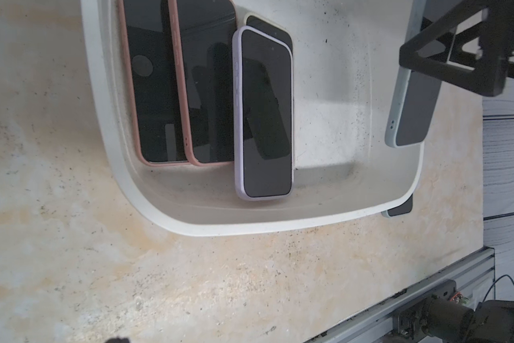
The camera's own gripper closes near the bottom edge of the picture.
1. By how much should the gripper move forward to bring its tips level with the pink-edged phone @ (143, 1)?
about 0.19 metres
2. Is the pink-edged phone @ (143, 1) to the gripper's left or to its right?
left
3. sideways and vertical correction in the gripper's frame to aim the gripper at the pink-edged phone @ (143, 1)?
0.08 metres to the left, then 0.12 metres up
